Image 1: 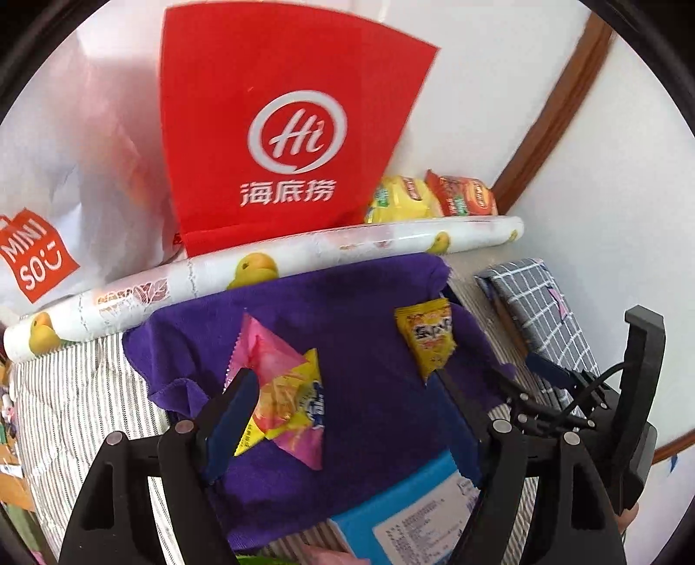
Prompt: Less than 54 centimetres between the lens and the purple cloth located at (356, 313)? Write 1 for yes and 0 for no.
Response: 1

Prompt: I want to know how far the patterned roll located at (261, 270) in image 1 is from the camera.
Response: 23.5 centimetres.

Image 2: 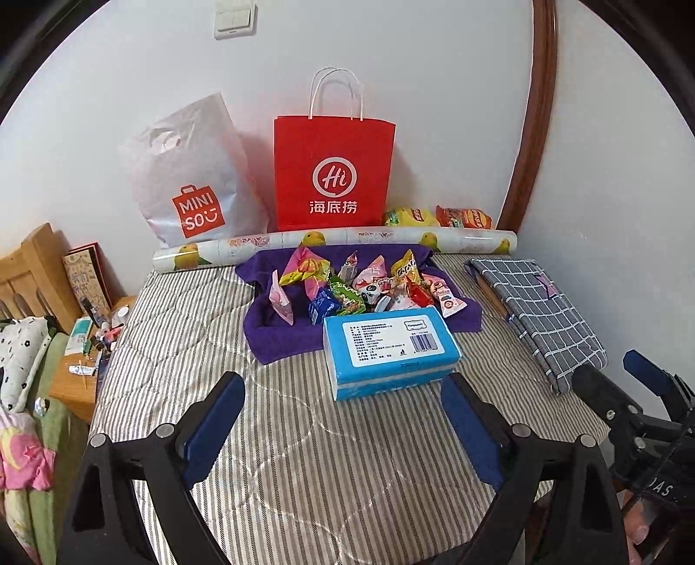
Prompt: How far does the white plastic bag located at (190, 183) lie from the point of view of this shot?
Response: The depth is 38.5 centimetres.

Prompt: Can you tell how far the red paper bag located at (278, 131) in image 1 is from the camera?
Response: Close to 18.1 centimetres.

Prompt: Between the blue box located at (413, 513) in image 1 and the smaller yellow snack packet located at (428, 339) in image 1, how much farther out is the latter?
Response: 11.5 centimetres farther.

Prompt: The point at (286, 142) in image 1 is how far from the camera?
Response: 19.4 centimetres, roughly.

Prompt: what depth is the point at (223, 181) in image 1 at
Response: 20.3 centimetres, roughly.

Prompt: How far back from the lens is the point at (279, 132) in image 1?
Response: It's about 18.2 centimetres away.

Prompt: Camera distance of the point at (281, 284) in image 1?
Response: Looks like 25.3 centimetres.

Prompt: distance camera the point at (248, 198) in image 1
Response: Maybe 23.3 centimetres.

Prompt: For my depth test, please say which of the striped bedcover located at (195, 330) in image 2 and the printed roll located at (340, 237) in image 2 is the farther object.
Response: The printed roll, by depth.

